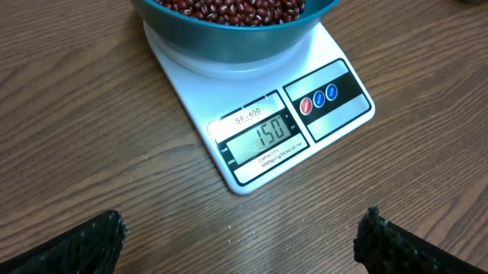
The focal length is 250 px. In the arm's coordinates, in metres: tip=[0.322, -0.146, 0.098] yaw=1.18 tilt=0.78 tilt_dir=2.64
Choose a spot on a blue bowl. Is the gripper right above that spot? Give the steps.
Blue bowl: pixel (210, 41)
Going straight down, the gripper lands at: (228, 221)
Offset right in the picture ≈ -0.018 m
Offset up in the picture ≈ 0.099 m
Picture right, in the arm's axes = (cos(yaw), sin(yaw)) = (cos(1.18), sin(1.18)) = (0.381, 0.925)
Picture up, in the arm's axes = (-sin(yaw), cos(yaw)) = (-0.925, 0.381)
Move = offset right × picture right + offset up × picture up = -0.018 × (0.381, 0.925) + 0.099 × (-0.925, 0.381) = (-0.098, 0.021) m
Goal = tip + move = (0.322, -0.146) + (-0.098, 0.021) = (0.224, -0.125) m
Distance to move = √((-0.098)² + 0.021²) = 0.100 m
Lined up (within 0.02 m)? 0.100 ≥ 0.02, so no
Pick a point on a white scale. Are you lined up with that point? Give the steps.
White scale: pixel (273, 106)
Going straight down, the gripper lands at: (228, 221)
Offset right in the picture ≈ 0.034 m
Offset up in the picture ≈ 0.091 m
Picture right, in the arm's axes = (cos(yaw), sin(yaw)) = (cos(1.18), sin(1.18)) = (0.381, 0.925)
Picture up, in the arm's axes = (-sin(yaw), cos(yaw)) = (-0.925, 0.381)
Move = offset right × picture right + offset up × picture up = 0.034 × (0.381, 0.925) + 0.091 × (-0.925, 0.381) = (-0.071, 0.066) m
Goal = tip + move = (0.322, -0.146) + (-0.071, 0.066) = (0.251, -0.080) m
Distance to move = √((-0.071)² + 0.066²) = 0.097 m
Lined up (within 0.02 m)? 0.097 ≥ 0.02, so no
